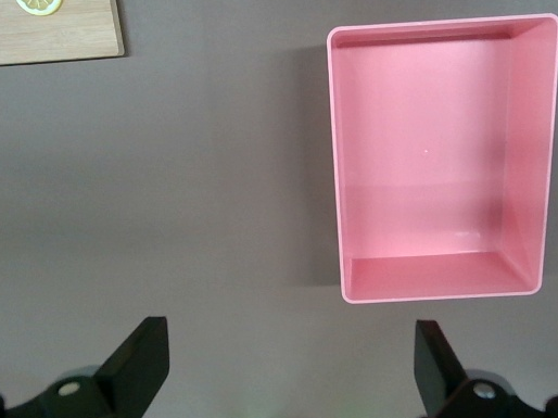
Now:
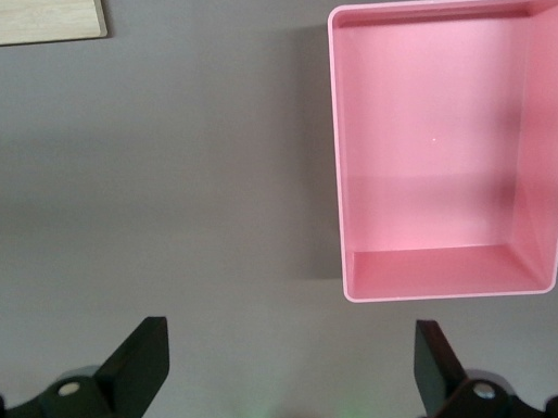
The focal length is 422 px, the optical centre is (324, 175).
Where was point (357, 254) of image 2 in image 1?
[355, 260]
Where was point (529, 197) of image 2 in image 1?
[515, 204]
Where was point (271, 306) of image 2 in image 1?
[272, 313]
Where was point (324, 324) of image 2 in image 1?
[322, 330]
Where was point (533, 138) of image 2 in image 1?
[517, 149]
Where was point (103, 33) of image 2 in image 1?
[121, 52]
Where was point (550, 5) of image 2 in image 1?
[528, 28]
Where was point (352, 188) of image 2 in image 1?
[349, 197]
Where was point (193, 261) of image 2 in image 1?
[198, 268]
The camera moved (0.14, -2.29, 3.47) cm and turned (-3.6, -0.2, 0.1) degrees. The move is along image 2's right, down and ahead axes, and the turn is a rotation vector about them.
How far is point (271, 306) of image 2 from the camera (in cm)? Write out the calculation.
Same point in image 1: (272, 313)
Lens distortion: small
Corrected for the turn = (272, 313) rotated by (3.6, 0.2, -0.1) degrees = (275, 284)
Parallax in y = 284 - 306 = -22 px
Pixels from centre = 284 - 175 = 109 px
Depth = (focal length * move down - pixels from centre * move ahead) / parallax = (422 * (-2.29) - 109 * 3.47) / (-22) = (-966.38 - 378.23) / (-22) = -1344.61 / (-22) = 61.1 cm
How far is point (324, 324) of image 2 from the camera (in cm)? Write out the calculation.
Same point in image 1: (322, 330)
Lens distortion: small
Corrected for the turn = (322, 330) rotated by (3.6, 0.2, -0.1) degrees = (324, 301)
Parallax in y = 301 - 324 = -23 px
Pixels from centre = 301 - 175 = 126 px
Depth = (focal length * move down - pixels from centre * move ahead) / parallax = (422 * (-2.29) - 126 * 3.47) / (-23) = (-966.38 - 437.22) / (-23) = -1403.6 / (-23) = 61.0 cm
